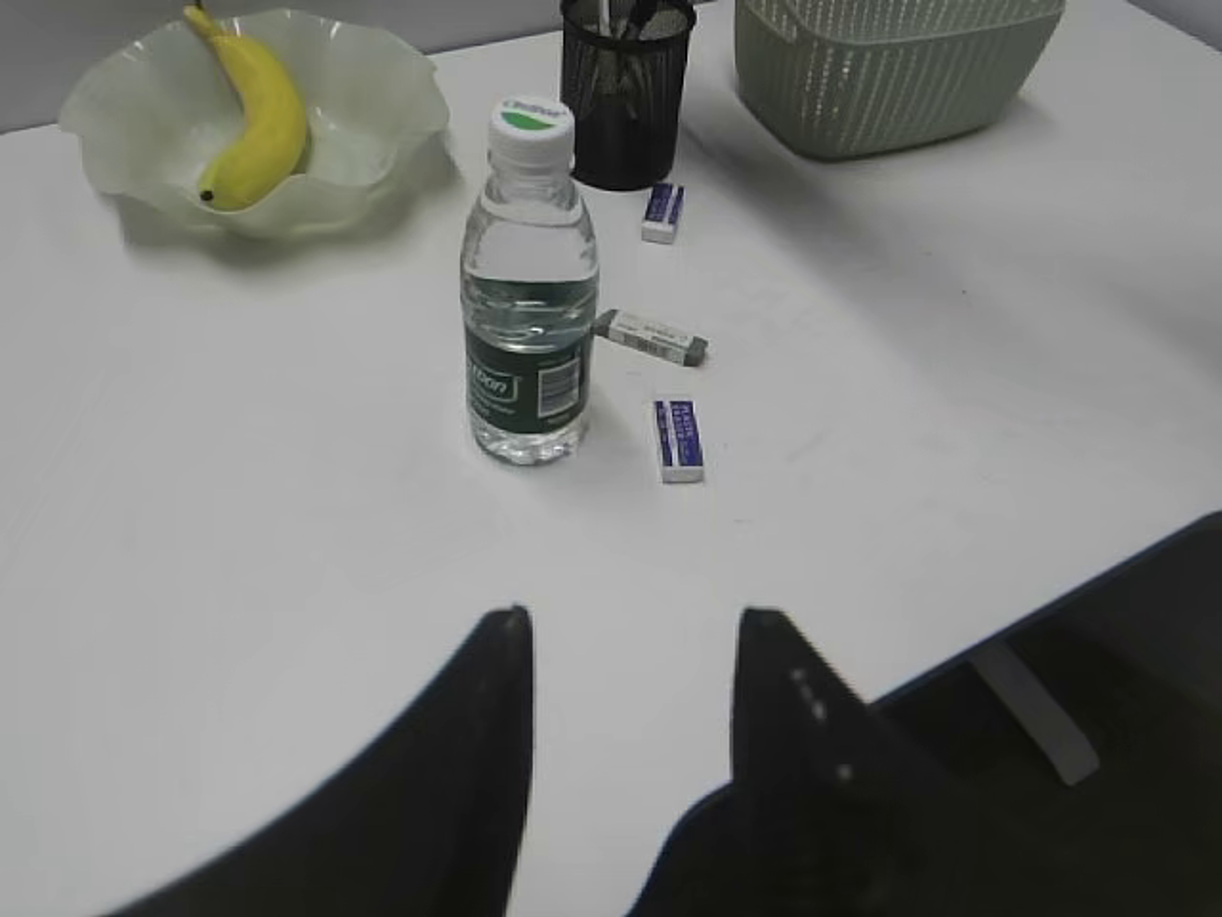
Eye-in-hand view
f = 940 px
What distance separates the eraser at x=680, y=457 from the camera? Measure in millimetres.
447mm
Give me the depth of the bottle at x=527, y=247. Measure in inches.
14.3in
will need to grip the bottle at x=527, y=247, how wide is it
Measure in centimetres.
5.5cm
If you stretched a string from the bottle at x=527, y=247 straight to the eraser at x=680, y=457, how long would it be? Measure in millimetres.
136mm
